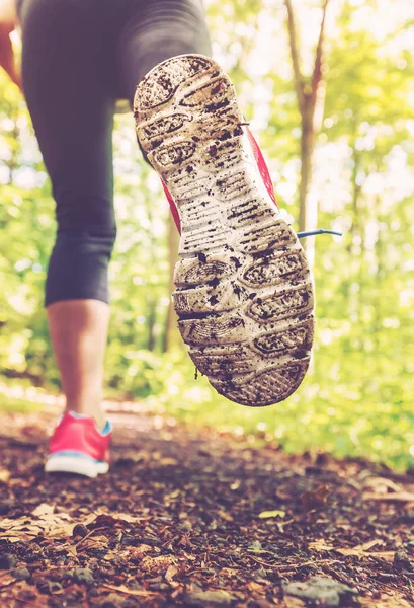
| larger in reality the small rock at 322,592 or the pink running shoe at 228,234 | the pink running shoe |
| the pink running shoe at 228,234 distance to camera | 618 millimeters |
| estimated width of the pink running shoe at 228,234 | 87 millimeters |
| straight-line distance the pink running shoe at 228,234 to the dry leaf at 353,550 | 278 millimeters |
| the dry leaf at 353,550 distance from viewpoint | 633 millimeters |
